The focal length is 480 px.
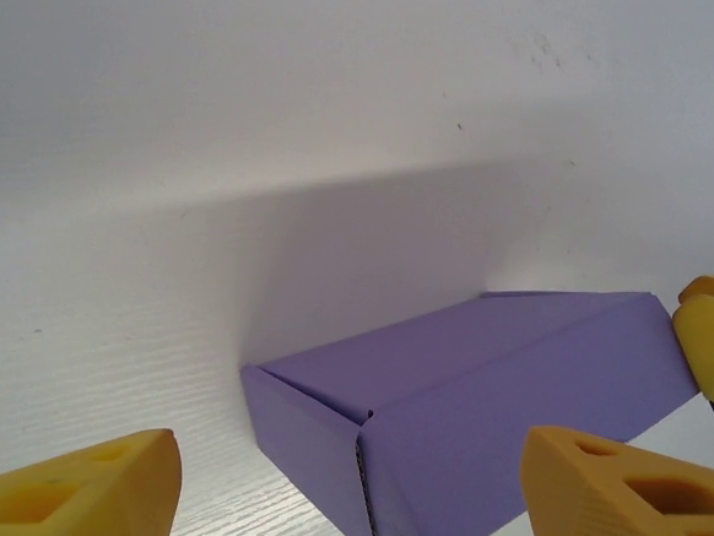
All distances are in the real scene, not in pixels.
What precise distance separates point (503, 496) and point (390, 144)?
18.5cm

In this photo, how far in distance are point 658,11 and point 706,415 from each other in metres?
0.340

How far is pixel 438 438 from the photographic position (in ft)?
0.442

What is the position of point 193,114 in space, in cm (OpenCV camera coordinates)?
(-7.2, -6.7, 20.9)

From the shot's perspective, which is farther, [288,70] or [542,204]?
[542,204]

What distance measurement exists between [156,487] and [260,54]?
7.90 inches

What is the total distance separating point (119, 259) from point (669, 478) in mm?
190

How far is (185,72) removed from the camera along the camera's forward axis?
0.683ft

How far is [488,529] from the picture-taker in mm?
124

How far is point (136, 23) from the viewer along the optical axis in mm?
199

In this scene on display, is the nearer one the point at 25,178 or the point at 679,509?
the point at 679,509

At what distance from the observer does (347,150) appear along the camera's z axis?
0.248 metres

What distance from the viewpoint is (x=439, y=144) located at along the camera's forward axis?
0.917 ft

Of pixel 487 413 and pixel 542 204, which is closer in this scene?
pixel 487 413

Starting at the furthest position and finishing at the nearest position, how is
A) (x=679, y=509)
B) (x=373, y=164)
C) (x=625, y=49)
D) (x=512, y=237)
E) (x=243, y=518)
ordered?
(x=625, y=49) > (x=512, y=237) > (x=373, y=164) > (x=243, y=518) > (x=679, y=509)

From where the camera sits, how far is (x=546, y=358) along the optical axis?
16.6 cm

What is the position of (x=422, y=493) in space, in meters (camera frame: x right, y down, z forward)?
(0.017, 0.058, 0.124)

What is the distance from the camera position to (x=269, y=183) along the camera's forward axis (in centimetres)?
22.6

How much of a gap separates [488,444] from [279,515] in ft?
0.423

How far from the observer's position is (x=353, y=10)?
0.253m

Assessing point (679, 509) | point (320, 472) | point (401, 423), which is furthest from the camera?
point (320, 472)

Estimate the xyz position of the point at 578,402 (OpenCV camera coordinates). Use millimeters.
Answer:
(73, 45, 161)

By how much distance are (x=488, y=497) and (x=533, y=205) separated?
8.96 inches
